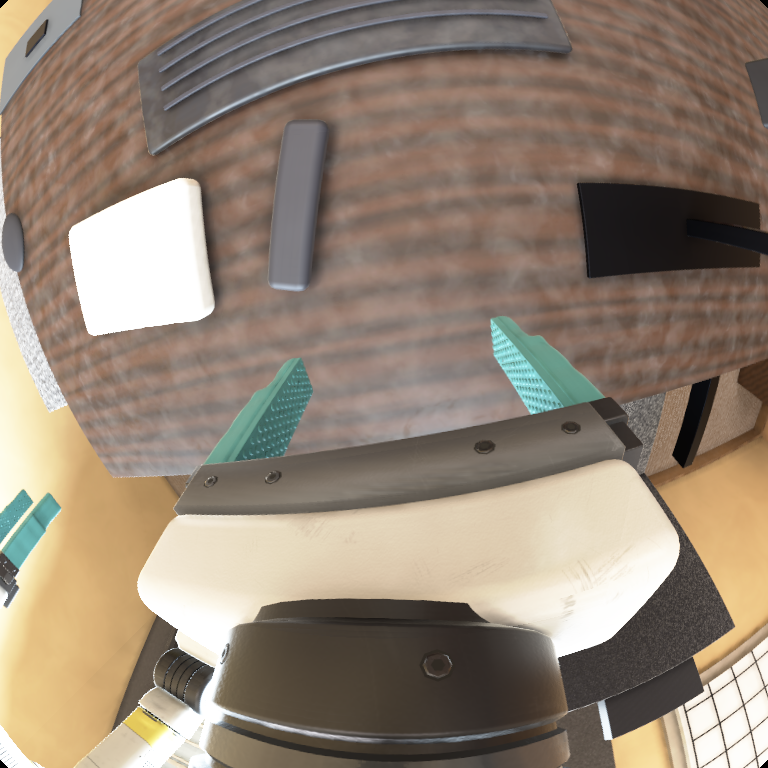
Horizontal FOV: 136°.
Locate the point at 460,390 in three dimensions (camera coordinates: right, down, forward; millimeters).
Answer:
(101, 9, 421)

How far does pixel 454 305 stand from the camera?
369 millimetres

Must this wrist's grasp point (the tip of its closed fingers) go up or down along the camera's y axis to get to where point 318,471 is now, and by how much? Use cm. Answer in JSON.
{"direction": "down", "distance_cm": 3.7}

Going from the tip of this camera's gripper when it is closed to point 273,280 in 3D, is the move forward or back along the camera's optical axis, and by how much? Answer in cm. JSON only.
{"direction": "forward", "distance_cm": 15.0}

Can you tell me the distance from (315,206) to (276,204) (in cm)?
4.3

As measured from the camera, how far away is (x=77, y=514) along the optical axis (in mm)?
960

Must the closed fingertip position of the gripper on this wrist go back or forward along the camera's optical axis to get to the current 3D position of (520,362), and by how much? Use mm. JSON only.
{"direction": "back", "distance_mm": 57}

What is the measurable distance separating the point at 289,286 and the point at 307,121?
187mm

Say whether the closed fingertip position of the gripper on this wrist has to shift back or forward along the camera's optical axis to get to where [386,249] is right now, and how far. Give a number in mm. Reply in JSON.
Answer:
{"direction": "forward", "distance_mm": 158}

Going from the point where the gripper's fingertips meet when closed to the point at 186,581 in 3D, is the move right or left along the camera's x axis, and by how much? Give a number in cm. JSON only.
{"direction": "left", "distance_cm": 4.7}

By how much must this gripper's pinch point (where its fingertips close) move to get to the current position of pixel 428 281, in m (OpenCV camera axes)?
(0.043, -0.102, 0.173)

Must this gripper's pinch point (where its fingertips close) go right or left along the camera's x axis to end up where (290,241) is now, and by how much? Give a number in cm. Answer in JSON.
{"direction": "left", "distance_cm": 10.8}

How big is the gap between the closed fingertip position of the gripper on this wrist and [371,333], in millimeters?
212

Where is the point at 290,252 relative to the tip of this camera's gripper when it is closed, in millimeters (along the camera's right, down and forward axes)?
(-109, -126, 135)

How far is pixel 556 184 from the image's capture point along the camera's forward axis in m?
0.290

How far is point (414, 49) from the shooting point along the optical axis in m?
0.215

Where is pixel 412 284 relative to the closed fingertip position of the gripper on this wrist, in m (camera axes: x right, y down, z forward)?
(0.025, -0.099, 0.176)

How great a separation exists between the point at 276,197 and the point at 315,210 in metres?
0.046

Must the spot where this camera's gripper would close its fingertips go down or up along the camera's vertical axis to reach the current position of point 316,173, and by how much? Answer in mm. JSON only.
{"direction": "up", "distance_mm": 202}

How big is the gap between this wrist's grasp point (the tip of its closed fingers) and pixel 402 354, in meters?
0.218
